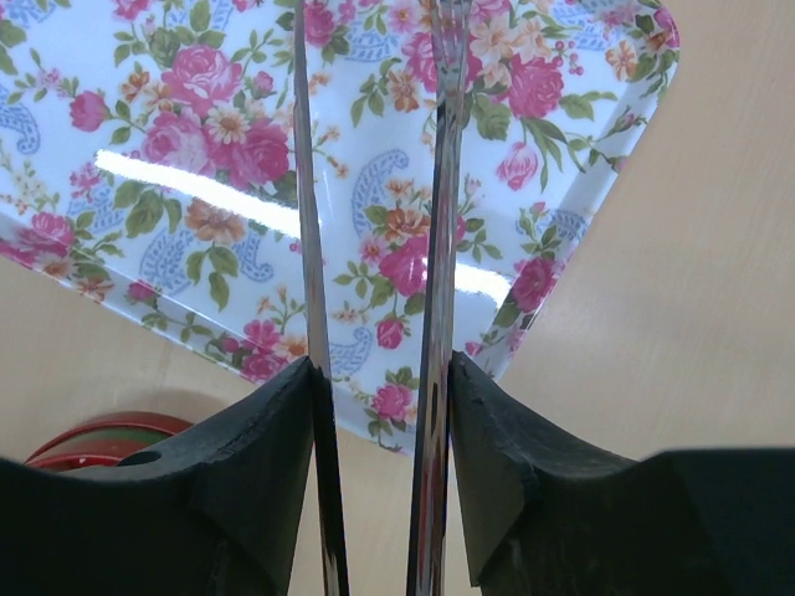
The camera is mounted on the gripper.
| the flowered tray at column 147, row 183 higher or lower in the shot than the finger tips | higher |
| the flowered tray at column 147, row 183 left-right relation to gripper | left |
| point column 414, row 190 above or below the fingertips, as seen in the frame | above |
